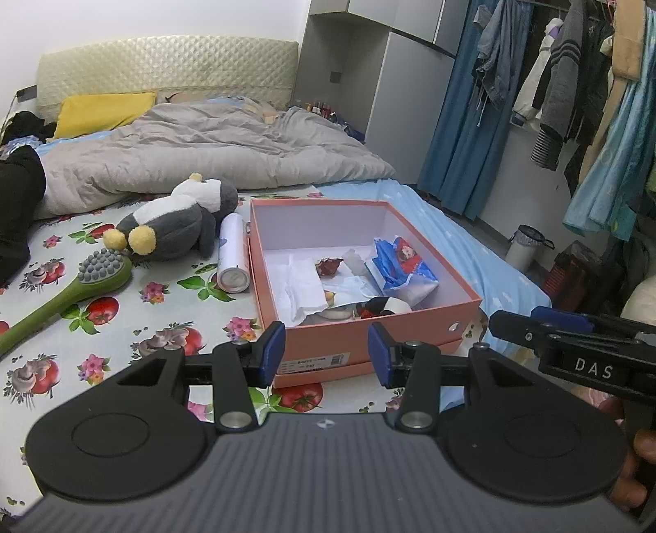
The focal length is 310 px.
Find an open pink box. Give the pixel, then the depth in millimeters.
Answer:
(356,341), 371 millimeters

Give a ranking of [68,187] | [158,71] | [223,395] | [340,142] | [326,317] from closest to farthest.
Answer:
[223,395] → [326,317] → [68,187] → [340,142] → [158,71]

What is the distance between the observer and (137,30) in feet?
4.042

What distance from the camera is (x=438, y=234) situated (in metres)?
0.840

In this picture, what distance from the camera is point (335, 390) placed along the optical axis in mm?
397

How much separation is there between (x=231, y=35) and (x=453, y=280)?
204.4cm

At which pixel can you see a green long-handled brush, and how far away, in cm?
[70,293], 39.2 cm

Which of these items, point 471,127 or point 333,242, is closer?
point 333,242

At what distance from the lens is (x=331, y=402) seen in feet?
1.252

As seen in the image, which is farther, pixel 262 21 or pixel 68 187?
pixel 262 21

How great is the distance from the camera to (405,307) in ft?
1.567

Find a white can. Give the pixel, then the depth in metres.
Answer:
(233, 258), 0.517 metres

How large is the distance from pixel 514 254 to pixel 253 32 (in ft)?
7.809

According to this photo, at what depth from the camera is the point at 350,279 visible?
1.935ft

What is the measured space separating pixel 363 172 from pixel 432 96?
1.564m

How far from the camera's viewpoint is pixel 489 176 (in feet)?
6.876

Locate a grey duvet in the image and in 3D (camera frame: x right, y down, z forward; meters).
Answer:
[205, 152], at (-0.343, -0.302, 0.787)

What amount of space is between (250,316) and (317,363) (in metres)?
0.165

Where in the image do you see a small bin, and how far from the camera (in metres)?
[527,248], 1.786 metres

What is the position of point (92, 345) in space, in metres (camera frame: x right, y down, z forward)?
(-0.362, 0.134, 0.360)

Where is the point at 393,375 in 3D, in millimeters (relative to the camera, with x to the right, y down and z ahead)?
(23, 40, 99)

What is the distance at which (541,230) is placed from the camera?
1873 millimetres

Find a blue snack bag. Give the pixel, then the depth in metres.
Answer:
(404, 267), 0.562 metres
